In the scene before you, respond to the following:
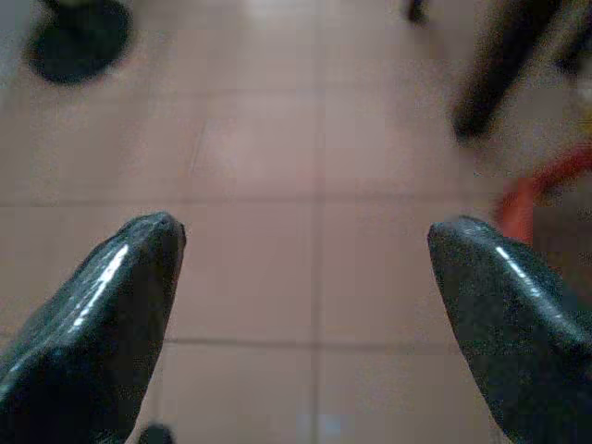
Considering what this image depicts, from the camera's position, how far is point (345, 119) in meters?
0.863

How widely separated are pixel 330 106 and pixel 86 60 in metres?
0.693

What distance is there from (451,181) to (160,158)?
2.191ft

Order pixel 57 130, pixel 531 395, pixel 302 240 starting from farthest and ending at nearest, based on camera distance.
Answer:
pixel 57 130, pixel 302 240, pixel 531 395

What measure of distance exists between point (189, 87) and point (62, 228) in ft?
1.466

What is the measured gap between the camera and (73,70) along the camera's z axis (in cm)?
100.3

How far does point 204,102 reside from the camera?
909 mm

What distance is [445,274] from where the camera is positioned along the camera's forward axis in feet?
0.305

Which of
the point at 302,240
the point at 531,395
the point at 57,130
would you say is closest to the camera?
the point at 531,395

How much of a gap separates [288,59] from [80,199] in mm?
601

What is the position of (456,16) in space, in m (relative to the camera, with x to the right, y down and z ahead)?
(0.416, -0.520, 0.956)

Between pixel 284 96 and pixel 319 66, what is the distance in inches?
4.85

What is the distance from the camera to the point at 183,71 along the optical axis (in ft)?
3.132

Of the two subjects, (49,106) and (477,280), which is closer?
(477,280)

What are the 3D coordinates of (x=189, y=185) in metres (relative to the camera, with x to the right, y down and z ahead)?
(-0.240, -0.071, 0.838)

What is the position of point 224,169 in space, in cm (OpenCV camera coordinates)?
(-16.2, -10.7, 84.4)

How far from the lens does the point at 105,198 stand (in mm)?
843

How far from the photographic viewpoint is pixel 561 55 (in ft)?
2.770

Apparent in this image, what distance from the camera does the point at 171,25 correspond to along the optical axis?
1040mm

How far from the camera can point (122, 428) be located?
66 millimetres

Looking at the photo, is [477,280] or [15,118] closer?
[477,280]

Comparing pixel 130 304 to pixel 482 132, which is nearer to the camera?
pixel 130 304

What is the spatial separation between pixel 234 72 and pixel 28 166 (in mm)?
552
